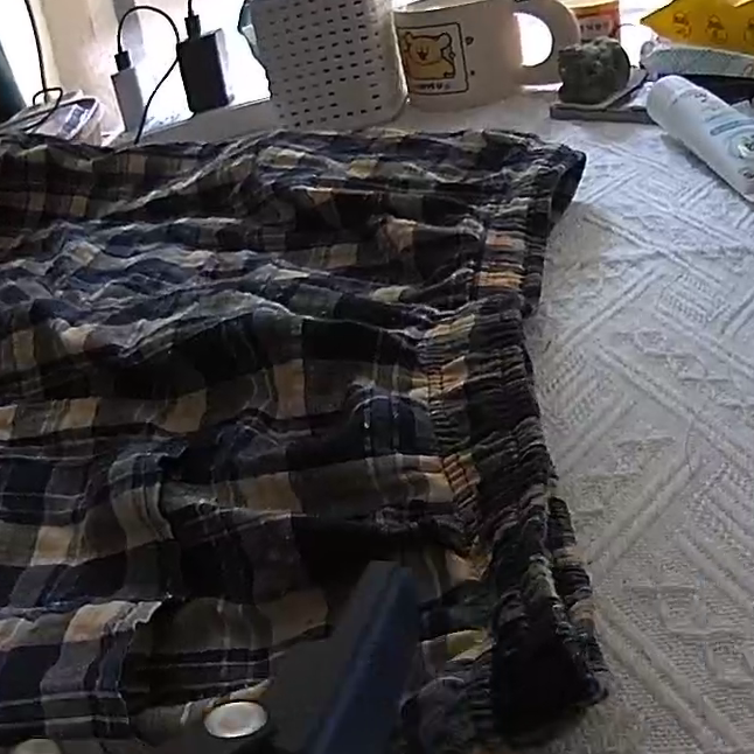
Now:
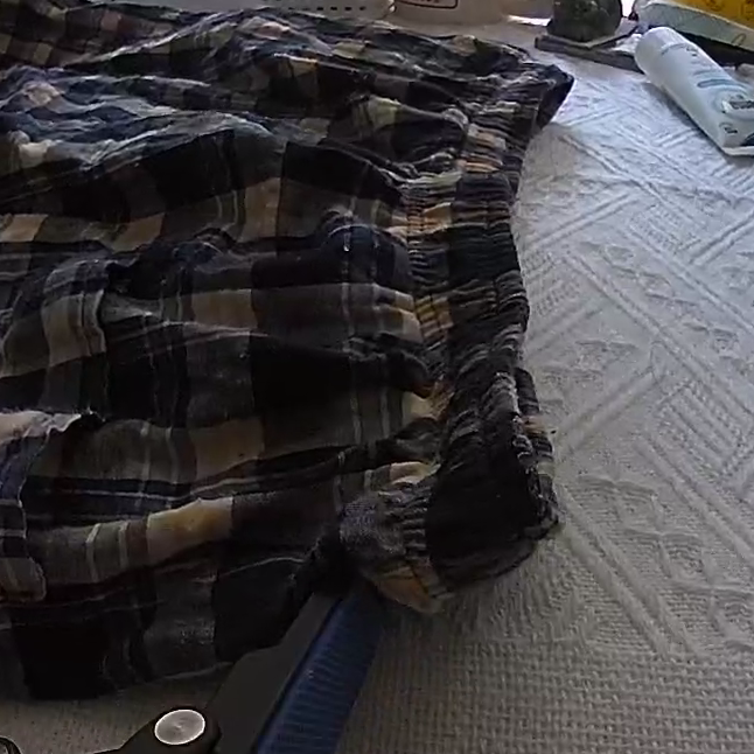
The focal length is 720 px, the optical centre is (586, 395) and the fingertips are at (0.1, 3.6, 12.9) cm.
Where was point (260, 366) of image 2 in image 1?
[306, 545]
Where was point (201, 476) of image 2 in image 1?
[276, 641]
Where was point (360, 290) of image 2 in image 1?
[385, 462]
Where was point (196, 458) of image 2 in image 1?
[270, 624]
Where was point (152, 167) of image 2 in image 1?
[184, 351]
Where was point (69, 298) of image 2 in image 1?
[131, 491]
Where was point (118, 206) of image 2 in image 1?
[165, 380]
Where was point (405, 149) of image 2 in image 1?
[429, 270]
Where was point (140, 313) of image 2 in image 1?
[195, 501]
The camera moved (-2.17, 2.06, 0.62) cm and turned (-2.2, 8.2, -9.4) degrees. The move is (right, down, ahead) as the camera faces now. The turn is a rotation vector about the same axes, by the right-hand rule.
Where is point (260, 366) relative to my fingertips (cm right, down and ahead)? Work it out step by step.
Same point in image 1: (306, 545)
Lens distortion: noticeable, but triangulation still works here
Without the rotation = (306, 545) rotated by (2.2, -8.2, 9.4) degrees = (162, 467)
Parallax in y = 467 − 366 = 101 px
Pixels from centre = 467 − 395 = 72 px
Depth = (focal length × move down − pixels from centre × move ahead) / parallax = (720 × 2.06 − 72 × 0.62) / 101 = (1483.2 − 44.64) / 101 = 1438.56 / 101 = 14.2 cm
Right of the camera ≈ -7.0 cm
Down from the camera ≈ -0.6 cm
Offset = (right, down, depth) − fingertips = (-7.0, -0.6, 14.2) − (0.1, 3.6, 12.9) = (-7.1, -4.2, 1.3) cm
Would the fingertips close on that exact spot? no
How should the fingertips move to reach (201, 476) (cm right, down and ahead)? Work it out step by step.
Same point in image 1: (276, 641)
Lens distortion: noticeable, but triangulation still works here
Without the rotation = (276, 641) rotated by (2.2, -8.2, 9.4) degrees = (112, 563)
Parallax in x = 112 − 201 = -89 px
Pixels from centre = 112 − 586 = -474 px
Depth = (focal length × move right − pixels from centre × move ahead) / parallax = (720 × (-2.17) − (-474) × 0.62) / (-89) = (-1562.4 − (-293.88)) / (-89) = -1268.52 / (-89) = 14.3 cm
Right of the camera ≈ -8.6 cm
Down from the camera ≈ 1.8 cm
Offset = (right, down, depth) − fingertips = (-8.6, 1.8, 14.3) − (0.1, 3.6, 12.9) = (-8.7, -1.8, 1.4) cm
Would the fingertips close on that exact spot? no
